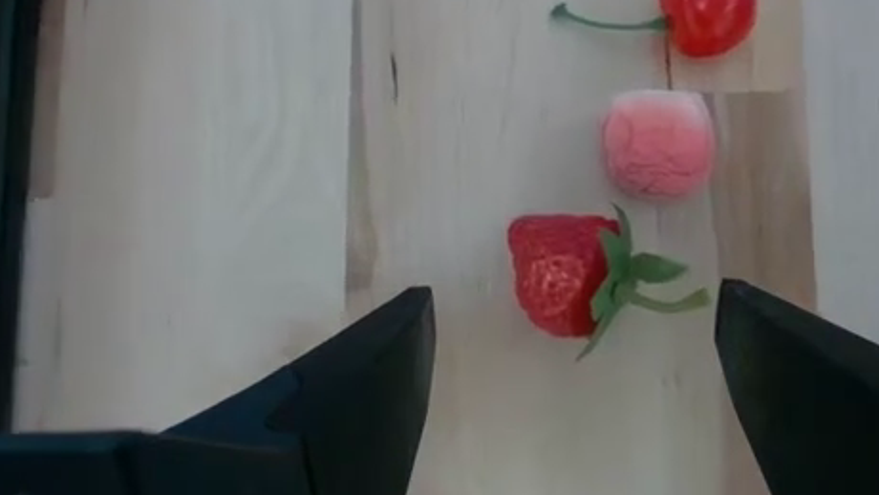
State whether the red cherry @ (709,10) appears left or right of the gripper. right
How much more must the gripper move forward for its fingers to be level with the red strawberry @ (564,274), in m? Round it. About 0.03 m, forward only.
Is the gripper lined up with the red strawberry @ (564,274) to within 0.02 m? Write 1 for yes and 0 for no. 1
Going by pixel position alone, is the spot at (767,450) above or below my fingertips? The spot at (767,450) appears below the fingertips in the picture.
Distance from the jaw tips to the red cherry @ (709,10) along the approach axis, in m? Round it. Estimated 0.07 m.
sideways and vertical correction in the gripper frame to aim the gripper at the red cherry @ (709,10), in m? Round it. It's 0.04 m right and 0.05 m up in the gripper's frame.
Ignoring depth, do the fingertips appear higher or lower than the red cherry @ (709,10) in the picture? The fingertips are lower in the picture.
